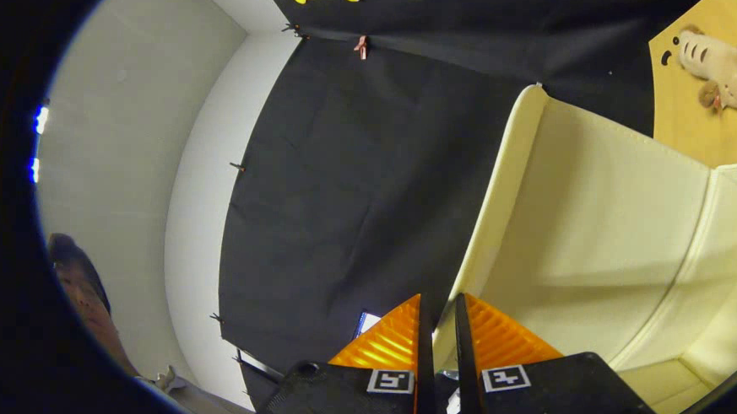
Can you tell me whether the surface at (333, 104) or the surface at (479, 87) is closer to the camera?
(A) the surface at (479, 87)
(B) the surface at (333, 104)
A
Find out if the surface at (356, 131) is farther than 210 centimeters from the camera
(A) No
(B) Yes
A
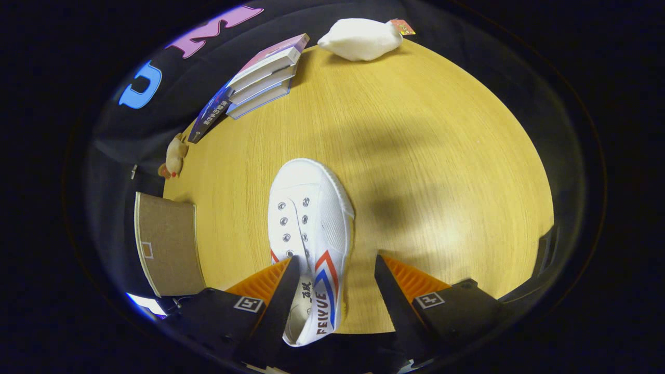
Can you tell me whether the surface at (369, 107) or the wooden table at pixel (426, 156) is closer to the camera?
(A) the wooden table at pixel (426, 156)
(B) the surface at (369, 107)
A
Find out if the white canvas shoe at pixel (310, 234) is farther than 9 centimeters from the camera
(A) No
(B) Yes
B
